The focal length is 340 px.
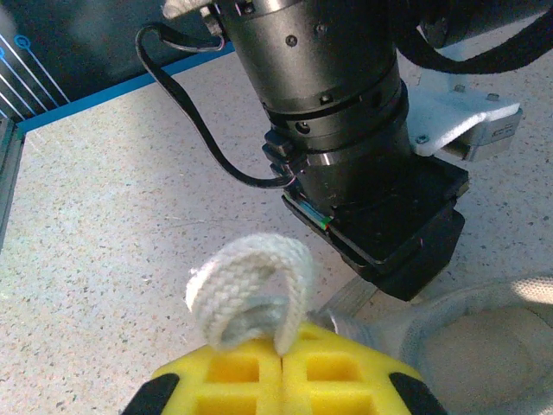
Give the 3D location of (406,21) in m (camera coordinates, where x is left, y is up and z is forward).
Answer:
(-0.040, 0.059, 0.104)

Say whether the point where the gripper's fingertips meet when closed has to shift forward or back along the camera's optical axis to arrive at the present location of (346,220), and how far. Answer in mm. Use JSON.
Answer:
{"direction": "forward", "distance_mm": 62}

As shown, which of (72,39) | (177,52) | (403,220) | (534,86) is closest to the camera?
(403,220)

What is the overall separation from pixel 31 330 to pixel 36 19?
41.8cm

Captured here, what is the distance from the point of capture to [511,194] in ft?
0.857

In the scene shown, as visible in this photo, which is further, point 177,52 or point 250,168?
point 177,52

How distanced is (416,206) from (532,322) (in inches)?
4.88

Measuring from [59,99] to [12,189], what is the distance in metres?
0.200

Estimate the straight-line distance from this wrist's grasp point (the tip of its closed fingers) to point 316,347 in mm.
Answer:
22

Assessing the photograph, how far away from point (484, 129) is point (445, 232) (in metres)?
0.053

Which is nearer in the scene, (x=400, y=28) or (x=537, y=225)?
(x=400, y=28)

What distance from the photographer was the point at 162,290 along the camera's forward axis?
268mm

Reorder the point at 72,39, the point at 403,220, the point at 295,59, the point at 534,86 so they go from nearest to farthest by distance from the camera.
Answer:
the point at 295,59, the point at 403,220, the point at 534,86, the point at 72,39

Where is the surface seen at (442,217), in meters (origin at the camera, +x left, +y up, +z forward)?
(-0.073, -0.003, 0.149)

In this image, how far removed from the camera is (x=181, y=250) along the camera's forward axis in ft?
0.951

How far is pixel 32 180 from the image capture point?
398 mm

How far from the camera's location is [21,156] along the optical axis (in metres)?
0.437

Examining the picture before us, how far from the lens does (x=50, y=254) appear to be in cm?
31.6

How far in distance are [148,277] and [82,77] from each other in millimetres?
403

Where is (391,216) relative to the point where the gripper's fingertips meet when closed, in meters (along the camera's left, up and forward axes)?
(-0.049, 0.032, 0.056)

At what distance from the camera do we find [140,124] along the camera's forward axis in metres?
0.430

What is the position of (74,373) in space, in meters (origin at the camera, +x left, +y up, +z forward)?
(0.145, -0.116, 0.239)

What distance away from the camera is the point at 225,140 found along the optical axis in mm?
374

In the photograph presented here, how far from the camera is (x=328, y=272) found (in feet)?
0.822

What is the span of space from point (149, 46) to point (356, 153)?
1.662ft

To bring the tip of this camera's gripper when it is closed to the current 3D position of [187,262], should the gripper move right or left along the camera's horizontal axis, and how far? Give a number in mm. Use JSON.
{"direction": "left", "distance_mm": 76}

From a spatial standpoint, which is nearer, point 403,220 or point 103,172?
point 403,220
